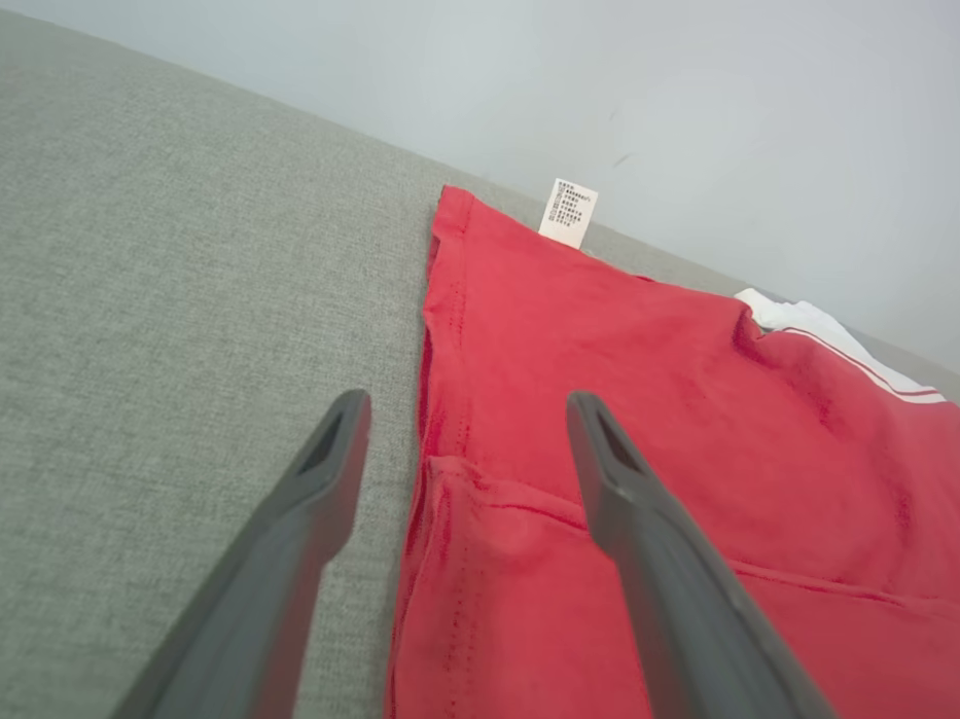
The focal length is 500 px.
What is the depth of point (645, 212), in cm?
54.0
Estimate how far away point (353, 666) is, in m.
0.119
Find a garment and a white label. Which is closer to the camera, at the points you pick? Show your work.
Garment: pixel (849, 502), depth ~ 24.0 cm
White label: pixel (570, 204), depth ~ 26.8 cm
Compare the depths: 24.0 < 26.8
Closer to the camera: garment
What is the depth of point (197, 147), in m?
0.222
